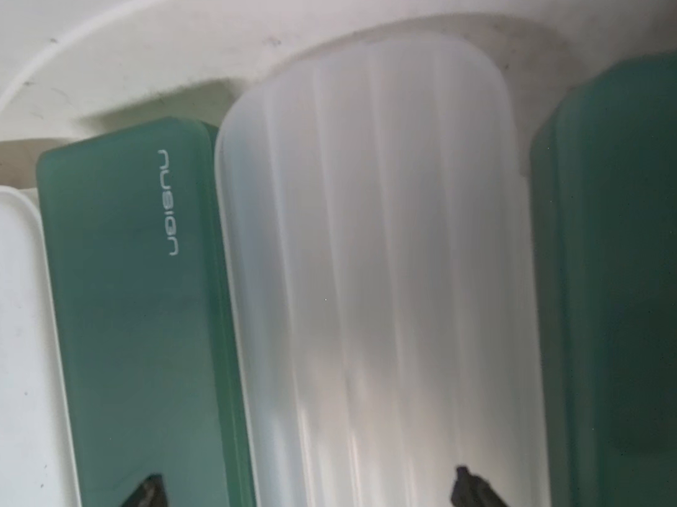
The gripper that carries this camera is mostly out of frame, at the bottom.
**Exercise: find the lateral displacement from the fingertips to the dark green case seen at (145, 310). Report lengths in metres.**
Left by 0.051 metres.

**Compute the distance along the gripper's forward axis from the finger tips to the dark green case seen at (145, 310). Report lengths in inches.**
1.9 inches.

